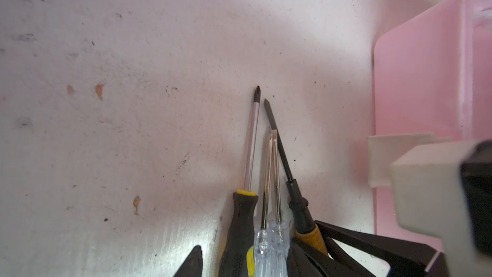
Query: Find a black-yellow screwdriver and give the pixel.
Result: (235, 248)
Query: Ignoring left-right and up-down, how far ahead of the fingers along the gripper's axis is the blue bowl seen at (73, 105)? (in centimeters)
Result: no blue bowl in this image
